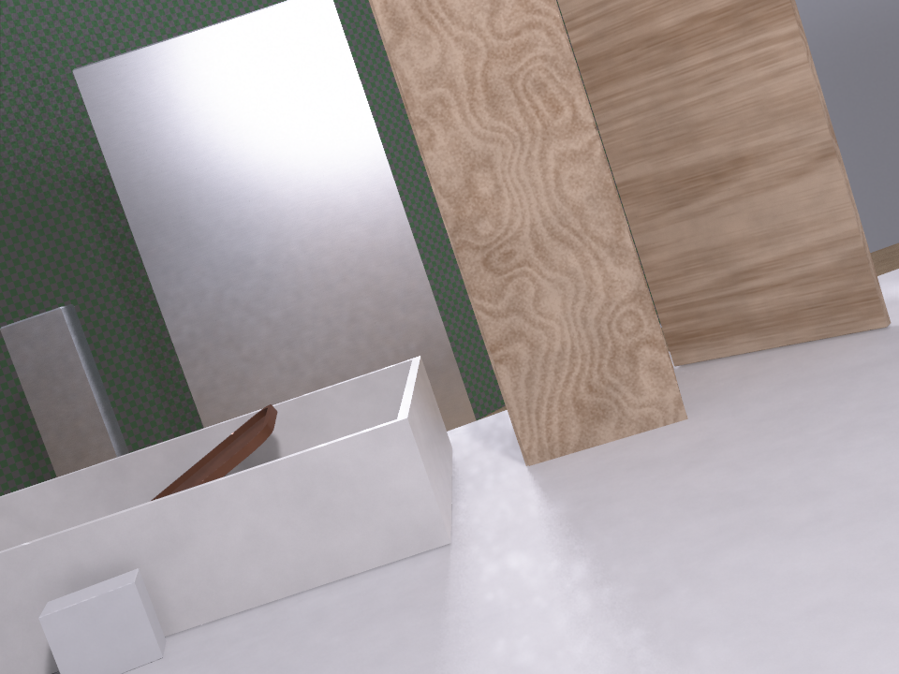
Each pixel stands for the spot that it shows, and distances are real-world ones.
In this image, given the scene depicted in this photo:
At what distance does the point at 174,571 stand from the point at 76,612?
9.7 centimetres

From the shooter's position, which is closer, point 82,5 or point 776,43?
point 776,43

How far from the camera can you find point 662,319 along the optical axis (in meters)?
1.516

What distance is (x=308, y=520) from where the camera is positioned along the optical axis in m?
1.096

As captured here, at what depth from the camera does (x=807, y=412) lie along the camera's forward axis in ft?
3.714

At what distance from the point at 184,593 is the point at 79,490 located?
0.445m

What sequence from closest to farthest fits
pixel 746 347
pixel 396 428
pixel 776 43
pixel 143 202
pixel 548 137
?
pixel 396 428 → pixel 548 137 → pixel 776 43 → pixel 746 347 → pixel 143 202

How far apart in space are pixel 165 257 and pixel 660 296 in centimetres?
194.8

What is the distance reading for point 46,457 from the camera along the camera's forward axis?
4099mm

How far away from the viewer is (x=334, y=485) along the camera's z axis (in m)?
1.092

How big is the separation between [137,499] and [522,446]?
50.9 centimetres

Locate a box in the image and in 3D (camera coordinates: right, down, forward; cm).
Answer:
(104, 627), at (-29.3, 24.7, 104.2)

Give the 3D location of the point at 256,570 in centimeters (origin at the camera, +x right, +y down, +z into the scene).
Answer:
(-17.4, 21.0, 110.2)

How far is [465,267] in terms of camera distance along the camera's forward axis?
1.259 metres

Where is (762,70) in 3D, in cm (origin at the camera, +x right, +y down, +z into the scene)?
(34.4, -29.3, 134.8)

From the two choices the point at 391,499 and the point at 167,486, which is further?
the point at 167,486

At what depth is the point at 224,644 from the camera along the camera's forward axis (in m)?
1.032

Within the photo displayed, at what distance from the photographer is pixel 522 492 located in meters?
1.190
